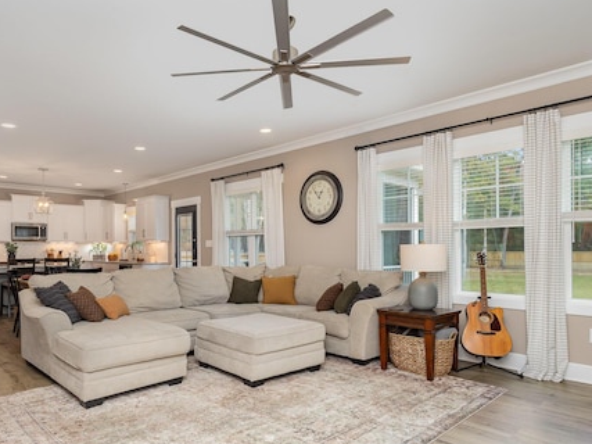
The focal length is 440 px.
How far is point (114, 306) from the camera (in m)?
4.39
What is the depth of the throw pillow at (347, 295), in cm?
464.8
